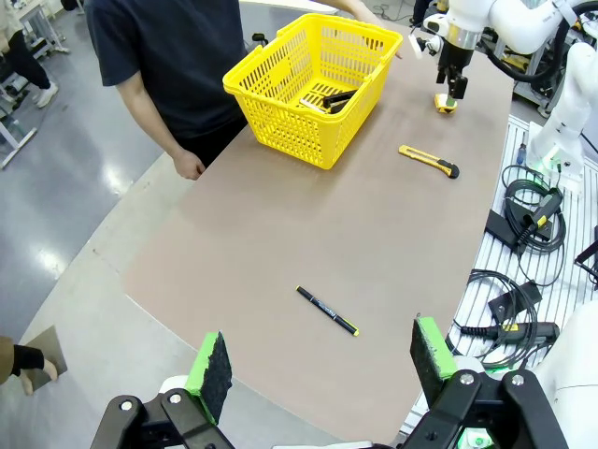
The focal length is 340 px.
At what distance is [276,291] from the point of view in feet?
1.94

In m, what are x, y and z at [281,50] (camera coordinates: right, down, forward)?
(-0.036, -0.406, 0.698)

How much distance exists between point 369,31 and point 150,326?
4.807 feet

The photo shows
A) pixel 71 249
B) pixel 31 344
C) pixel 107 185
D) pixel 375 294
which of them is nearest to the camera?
pixel 375 294

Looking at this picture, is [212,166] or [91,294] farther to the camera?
[91,294]

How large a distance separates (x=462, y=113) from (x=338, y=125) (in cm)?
44.5

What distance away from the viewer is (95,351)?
1.39 meters

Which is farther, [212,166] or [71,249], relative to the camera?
[71,249]

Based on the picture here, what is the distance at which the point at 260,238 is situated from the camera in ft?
2.12

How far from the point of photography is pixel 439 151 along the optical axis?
0.73m

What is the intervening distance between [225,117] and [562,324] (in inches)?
42.23

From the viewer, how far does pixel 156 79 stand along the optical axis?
0.75 metres

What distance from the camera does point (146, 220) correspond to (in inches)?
68.88

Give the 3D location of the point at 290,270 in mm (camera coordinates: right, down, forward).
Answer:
(-13, 77, 610)

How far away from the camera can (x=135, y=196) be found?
6.025 feet

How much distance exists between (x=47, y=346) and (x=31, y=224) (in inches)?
36.45

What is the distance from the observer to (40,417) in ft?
3.96
